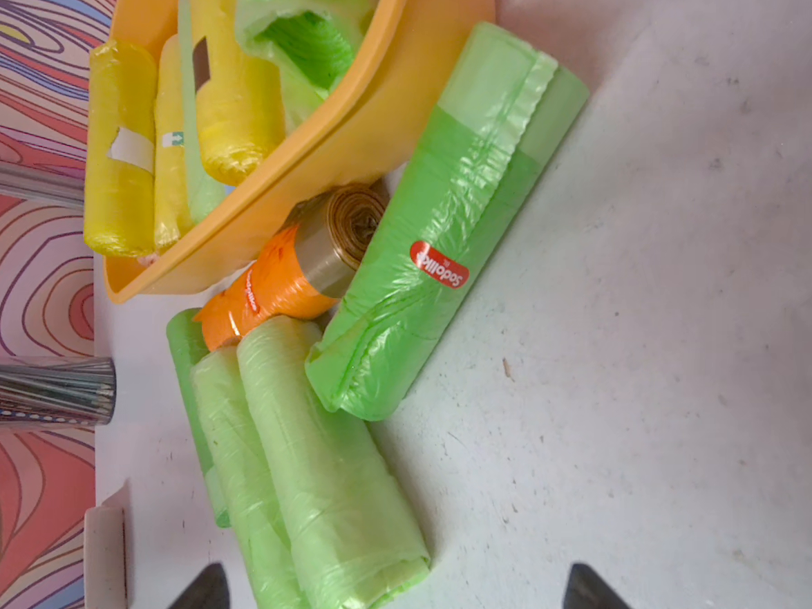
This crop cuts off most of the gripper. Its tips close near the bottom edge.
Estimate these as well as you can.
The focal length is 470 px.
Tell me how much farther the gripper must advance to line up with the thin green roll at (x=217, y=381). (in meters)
0.17 meters

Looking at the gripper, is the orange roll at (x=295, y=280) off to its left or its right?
left

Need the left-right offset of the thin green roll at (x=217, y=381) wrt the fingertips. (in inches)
4 inches to the left

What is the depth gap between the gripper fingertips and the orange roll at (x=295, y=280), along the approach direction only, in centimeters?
16 centimeters

